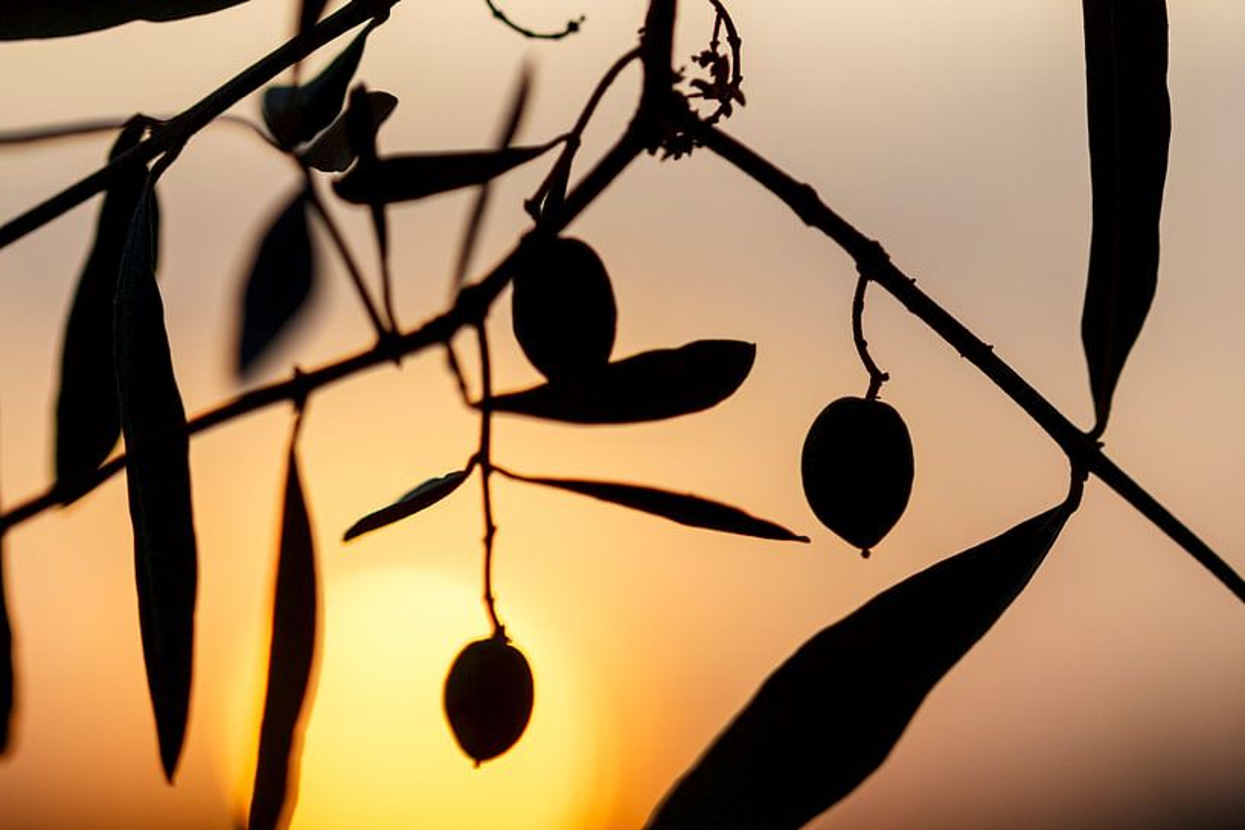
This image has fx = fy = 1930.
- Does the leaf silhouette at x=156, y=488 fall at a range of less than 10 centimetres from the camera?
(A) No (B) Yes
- A
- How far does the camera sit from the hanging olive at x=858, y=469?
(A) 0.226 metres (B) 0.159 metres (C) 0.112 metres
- A
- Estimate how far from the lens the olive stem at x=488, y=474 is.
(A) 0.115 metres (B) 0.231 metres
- B
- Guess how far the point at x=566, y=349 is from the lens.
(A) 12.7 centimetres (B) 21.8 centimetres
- B
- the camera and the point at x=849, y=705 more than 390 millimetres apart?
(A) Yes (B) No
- B
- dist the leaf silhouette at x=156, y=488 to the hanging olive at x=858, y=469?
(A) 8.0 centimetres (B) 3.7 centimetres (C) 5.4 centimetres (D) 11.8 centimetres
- A
